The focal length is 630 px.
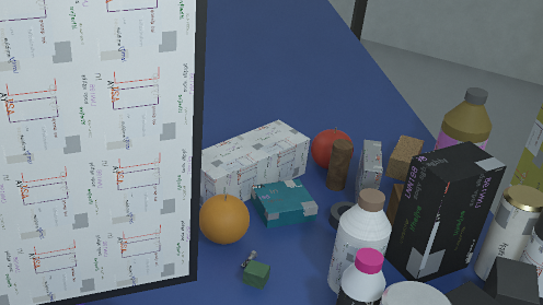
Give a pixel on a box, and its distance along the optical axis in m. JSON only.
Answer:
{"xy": [442, 211], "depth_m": 0.784}

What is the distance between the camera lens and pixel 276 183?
0.966 m

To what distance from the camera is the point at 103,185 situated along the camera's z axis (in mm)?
517

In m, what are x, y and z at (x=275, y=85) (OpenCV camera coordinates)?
(0.006, -0.135, 1.297)

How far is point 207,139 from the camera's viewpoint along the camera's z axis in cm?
110.5

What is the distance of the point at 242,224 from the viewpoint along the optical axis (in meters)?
0.851

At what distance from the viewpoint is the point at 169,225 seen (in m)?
0.570

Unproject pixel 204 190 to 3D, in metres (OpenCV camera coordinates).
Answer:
(-0.099, 0.056, 0.922)

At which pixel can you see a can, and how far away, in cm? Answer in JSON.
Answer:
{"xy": [510, 226], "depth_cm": 81.2}

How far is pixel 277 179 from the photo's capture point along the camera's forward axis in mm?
998

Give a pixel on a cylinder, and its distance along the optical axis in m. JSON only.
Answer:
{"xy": [338, 164], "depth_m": 0.984}

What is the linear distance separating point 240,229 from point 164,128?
363 mm

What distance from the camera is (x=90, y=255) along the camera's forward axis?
21.74 inches

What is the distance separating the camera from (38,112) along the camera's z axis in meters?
0.459
